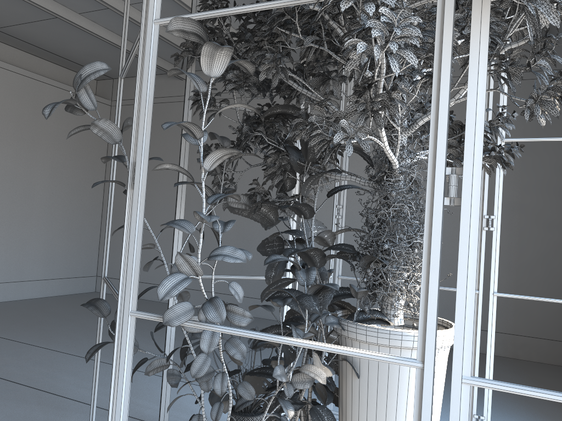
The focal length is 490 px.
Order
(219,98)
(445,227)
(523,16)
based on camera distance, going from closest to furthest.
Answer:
(523,16) → (445,227) → (219,98)

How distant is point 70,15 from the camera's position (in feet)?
22.0

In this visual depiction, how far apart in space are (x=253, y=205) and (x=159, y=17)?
1050 millimetres

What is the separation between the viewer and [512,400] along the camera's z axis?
15.4 ft

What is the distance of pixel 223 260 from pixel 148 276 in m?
8.06

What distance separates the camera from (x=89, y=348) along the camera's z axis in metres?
5.51

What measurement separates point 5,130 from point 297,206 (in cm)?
716

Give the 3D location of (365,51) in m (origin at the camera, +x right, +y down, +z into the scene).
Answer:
(0.24, -0.46, 1.40)

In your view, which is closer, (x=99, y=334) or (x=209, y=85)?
(x=209, y=85)

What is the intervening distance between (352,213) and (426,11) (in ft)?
19.7

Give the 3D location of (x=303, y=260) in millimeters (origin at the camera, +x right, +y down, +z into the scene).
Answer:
(117, 259, 2507)

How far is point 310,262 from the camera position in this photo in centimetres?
249

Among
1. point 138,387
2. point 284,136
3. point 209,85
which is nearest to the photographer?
point 209,85

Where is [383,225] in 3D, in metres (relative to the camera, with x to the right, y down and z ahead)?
(0.49, 0.07, 2.33)

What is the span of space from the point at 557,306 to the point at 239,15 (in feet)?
18.8

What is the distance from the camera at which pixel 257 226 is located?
826 centimetres

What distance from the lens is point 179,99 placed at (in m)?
9.15

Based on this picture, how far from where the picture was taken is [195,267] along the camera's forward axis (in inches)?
63.1

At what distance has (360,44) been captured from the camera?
1381mm

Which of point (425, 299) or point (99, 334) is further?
point (99, 334)

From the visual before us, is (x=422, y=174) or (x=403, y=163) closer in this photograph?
(x=403, y=163)

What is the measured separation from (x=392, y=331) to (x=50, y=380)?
3.55 metres

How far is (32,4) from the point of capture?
6.28 metres
